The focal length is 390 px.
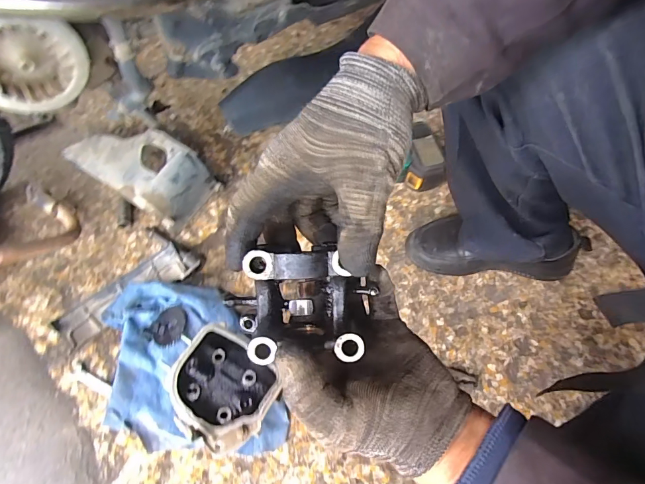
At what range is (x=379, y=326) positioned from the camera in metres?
0.29

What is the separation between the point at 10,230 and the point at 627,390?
889 millimetres

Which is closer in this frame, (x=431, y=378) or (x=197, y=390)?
(x=431, y=378)

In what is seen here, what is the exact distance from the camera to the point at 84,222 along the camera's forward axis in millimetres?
693

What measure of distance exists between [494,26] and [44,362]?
704 millimetres

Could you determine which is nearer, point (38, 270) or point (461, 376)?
point (461, 376)

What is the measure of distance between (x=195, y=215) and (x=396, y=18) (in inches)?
22.10

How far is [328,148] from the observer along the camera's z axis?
0.20 meters

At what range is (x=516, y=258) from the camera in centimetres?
56.2

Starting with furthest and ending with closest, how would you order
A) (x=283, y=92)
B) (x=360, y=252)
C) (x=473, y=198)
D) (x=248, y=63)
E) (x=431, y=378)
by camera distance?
(x=248, y=63)
(x=283, y=92)
(x=473, y=198)
(x=431, y=378)
(x=360, y=252)

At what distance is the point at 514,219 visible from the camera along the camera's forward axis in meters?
0.53

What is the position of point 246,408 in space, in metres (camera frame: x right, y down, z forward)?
(-0.097, 0.210, 0.491)

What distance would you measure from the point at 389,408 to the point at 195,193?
1.814 ft

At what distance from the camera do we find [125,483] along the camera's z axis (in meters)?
0.51

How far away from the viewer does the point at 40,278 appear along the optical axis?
0.64 meters

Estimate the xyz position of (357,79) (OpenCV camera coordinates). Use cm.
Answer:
(1.9, -8.6, 20.6)

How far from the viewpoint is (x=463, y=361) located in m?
0.59

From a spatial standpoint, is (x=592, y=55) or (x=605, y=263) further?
(x=605, y=263)

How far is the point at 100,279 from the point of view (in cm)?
64.4

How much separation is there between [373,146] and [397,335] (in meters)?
0.14

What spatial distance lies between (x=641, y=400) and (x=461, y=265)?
347 mm

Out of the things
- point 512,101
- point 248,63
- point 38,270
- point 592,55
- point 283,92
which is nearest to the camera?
point 592,55

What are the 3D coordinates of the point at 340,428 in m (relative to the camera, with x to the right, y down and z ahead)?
(0.009, 0.099, 0.206)
